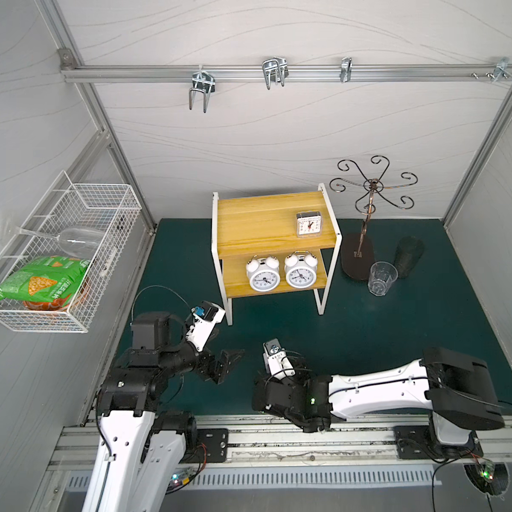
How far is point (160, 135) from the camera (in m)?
0.989
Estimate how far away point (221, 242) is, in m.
0.735
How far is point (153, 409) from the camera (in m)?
0.495
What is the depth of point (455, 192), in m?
1.171
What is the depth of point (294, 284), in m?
0.834
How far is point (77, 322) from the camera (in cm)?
57.6
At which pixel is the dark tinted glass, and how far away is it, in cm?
(409, 250), 98.5 cm
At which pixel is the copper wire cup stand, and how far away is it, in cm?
(357, 248), 109.2 cm
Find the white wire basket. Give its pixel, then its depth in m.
(54, 269), 0.588 m
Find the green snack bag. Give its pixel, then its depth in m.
(41, 283), 0.548 m
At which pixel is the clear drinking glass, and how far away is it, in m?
(381, 274), 1.037 m
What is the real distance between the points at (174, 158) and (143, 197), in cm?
22.7
